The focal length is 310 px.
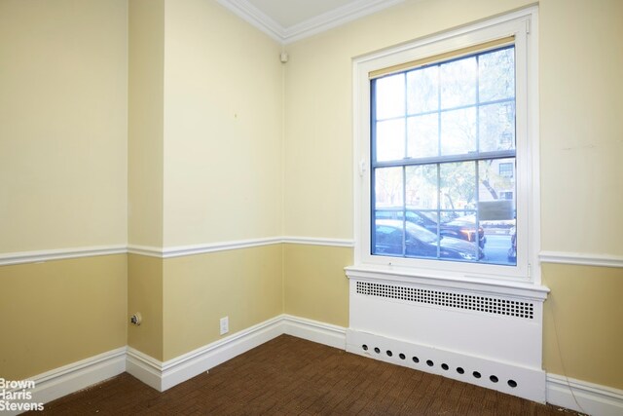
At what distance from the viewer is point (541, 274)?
2027 mm

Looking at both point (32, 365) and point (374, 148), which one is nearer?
point (32, 365)

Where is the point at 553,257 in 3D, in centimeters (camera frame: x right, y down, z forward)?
(154, 32, 198)

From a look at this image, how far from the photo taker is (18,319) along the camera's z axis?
1.90 m

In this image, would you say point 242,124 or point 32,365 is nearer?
point 32,365

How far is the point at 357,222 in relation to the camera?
2.74 metres

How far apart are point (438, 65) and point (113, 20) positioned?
2.52 m

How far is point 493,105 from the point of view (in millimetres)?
2234

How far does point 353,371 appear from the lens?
237cm

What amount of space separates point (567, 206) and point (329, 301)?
192 centimetres

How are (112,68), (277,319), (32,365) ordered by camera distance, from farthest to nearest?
(277,319), (112,68), (32,365)

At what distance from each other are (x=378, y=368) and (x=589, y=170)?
6.42 feet

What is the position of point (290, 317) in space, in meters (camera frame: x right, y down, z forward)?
(-0.21, 1.09, 3.08)

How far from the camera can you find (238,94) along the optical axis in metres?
2.70

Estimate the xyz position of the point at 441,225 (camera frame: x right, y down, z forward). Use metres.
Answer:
(1.02, 0.14, 2.42)

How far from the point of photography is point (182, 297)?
227 centimetres

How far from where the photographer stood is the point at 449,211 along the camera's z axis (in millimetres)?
2383

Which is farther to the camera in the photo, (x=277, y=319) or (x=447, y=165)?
(x=277, y=319)

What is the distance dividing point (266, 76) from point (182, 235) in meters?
1.72

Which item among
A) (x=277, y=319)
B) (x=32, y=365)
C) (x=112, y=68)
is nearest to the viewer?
(x=32, y=365)

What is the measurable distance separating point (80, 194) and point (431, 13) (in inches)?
115

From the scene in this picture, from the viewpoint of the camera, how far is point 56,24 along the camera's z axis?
205 centimetres

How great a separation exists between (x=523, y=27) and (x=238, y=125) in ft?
7.24
